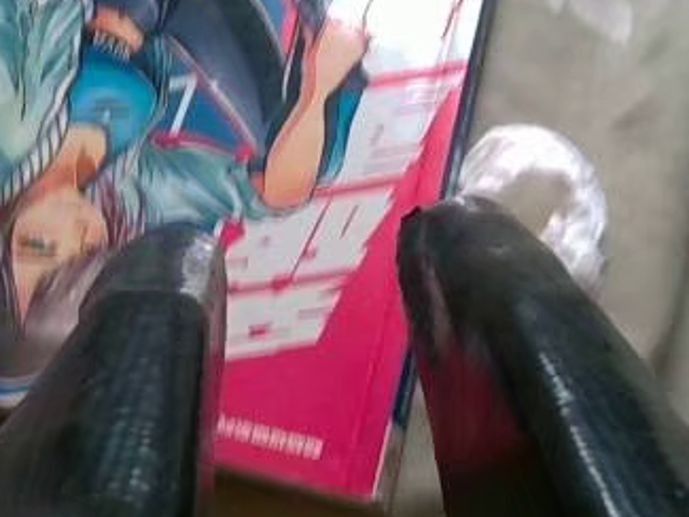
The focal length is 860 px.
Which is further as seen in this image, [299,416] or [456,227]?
[299,416]

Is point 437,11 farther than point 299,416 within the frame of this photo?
Yes

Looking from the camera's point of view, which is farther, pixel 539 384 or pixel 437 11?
pixel 437 11

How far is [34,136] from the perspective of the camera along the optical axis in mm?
201

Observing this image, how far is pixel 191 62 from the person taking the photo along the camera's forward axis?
0.685 feet

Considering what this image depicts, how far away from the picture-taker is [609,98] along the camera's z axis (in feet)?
0.690

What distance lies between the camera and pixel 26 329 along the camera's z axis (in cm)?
18.2

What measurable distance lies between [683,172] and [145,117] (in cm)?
13.0

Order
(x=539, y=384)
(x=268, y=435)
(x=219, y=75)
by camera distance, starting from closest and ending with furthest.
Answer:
(x=539, y=384)
(x=268, y=435)
(x=219, y=75)

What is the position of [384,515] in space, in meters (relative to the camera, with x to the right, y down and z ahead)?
(0.008, 0.052, 0.174)

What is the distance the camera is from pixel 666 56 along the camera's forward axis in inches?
8.51

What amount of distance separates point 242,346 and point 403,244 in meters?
0.079

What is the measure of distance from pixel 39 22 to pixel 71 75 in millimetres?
21

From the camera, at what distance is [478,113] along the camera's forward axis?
8.14 inches

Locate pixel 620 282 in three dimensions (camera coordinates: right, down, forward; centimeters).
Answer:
(6.0, 0.5, 18.9)

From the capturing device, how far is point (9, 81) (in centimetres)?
20.8

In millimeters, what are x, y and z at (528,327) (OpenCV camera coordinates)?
(15, 6, 70)

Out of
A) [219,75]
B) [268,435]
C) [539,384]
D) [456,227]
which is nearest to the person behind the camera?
[539,384]

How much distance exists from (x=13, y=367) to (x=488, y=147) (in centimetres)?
11.7

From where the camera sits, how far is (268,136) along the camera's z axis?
199mm

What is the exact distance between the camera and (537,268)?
0.264 feet

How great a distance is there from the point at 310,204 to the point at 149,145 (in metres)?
0.043
